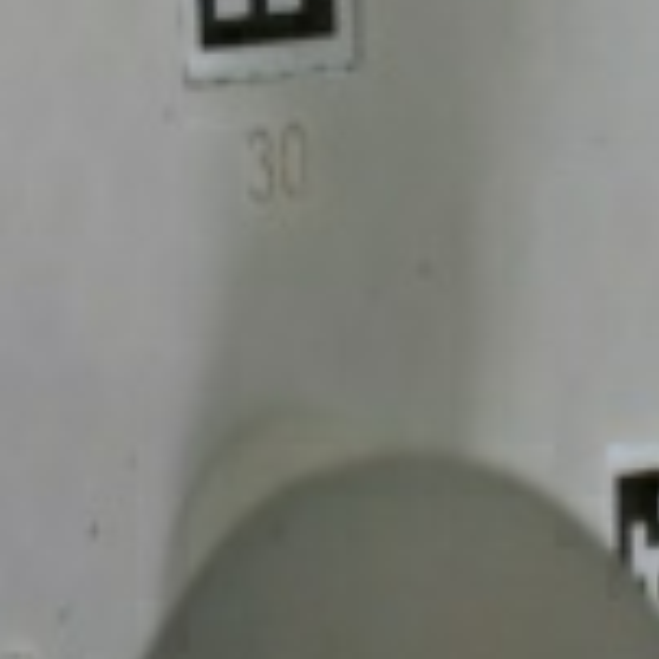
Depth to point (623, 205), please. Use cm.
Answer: 16 centimeters
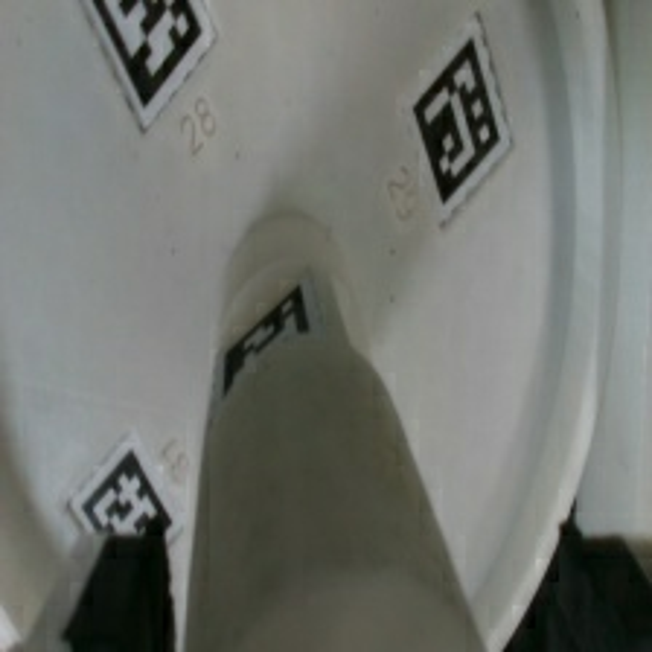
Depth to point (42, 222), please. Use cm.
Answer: 13 centimeters
